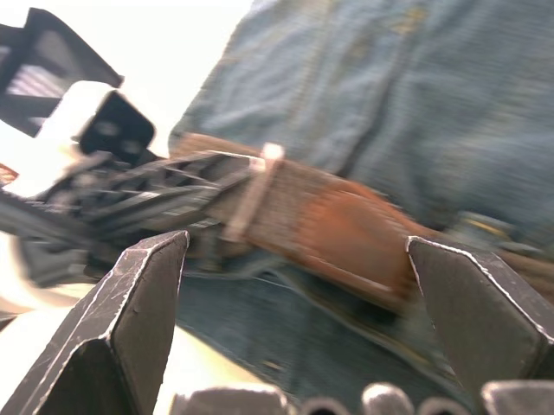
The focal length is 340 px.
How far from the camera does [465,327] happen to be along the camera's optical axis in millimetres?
77

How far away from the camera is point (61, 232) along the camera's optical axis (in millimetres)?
138

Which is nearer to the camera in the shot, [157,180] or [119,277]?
[119,277]

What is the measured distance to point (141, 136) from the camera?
182mm

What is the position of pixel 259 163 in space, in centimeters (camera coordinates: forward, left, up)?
(15.2, 0.8, 1.9)

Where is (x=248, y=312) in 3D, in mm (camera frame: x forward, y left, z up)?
(180, 15, -57)

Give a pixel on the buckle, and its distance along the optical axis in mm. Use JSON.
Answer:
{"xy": [254, 191], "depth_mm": 147}

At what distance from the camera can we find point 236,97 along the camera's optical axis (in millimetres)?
300

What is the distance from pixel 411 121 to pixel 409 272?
0.092 metres

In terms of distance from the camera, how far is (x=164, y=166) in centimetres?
15.1

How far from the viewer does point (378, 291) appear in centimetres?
11.1

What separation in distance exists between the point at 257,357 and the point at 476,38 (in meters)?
0.199

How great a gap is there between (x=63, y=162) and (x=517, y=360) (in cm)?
17.7

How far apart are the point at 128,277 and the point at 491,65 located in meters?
0.184

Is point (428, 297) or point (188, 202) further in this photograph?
point (188, 202)

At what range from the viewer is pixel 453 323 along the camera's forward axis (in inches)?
3.21

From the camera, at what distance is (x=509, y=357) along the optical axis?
6.4 cm

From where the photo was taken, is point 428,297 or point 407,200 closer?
point 428,297
